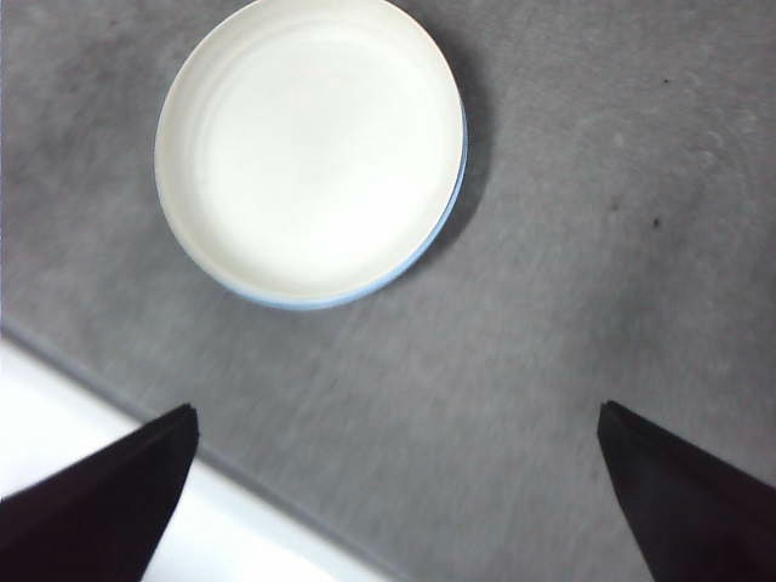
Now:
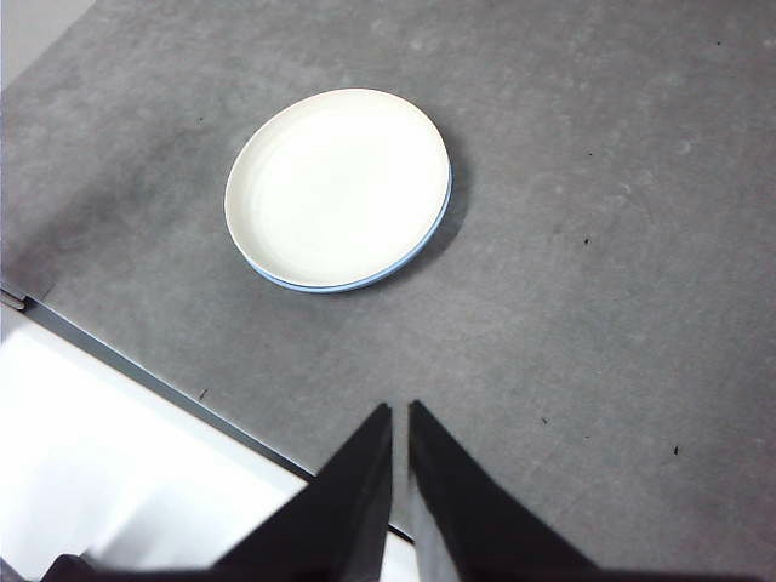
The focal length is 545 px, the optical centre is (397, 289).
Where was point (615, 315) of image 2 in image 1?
[691, 336]
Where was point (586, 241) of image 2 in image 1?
[656, 224]
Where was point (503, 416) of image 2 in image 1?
[542, 469]
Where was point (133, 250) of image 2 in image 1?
[61, 226]
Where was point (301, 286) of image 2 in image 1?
[276, 298]
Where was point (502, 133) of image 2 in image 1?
[538, 44]
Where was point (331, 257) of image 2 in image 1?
[312, 247]
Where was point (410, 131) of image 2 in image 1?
[406, 52]
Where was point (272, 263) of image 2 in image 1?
[235, 259]
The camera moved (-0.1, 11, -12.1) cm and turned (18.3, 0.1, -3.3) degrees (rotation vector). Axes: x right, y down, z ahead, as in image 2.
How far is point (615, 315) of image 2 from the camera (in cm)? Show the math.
Match in image 1: (691, 336)
Lens distortion: small
With the camera's turn undone = (691, 336) rotated by (-18.3, -0.1, 3.3) degrees = (707, 542)
Disparity in y = 542 - 315 = 227 px
Pixels from centre = 542 - 289 = 253 px
Depth = (focal length * move down - pixels from centre * move ahead) / disparity = (545 * 11 - 253 * (-12.1)) / 227 = (5995 - (-3061.3)) / 227 = 9056.3 / 227 = 39.9 cm
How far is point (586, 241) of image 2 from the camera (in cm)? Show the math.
Match in image 1: (656, 224)
Lens distortion: small
With the camera's turn undone = (656, 224) rotated by (-18.3, -0.1, 3.3) degrees = (658, 415)
Disparity in y = 415 - 241 = 174 px
Pixels from centre = 415 - 289 = 126 px
Depth = (focal length * move down - pixels from centre * move ahead) / disparity = (545 * 11 - 126 * (-12.1)) / 174 = (5995 - (-1524.6)) / 174 = 7519.6 / 174 = 43.2 cm
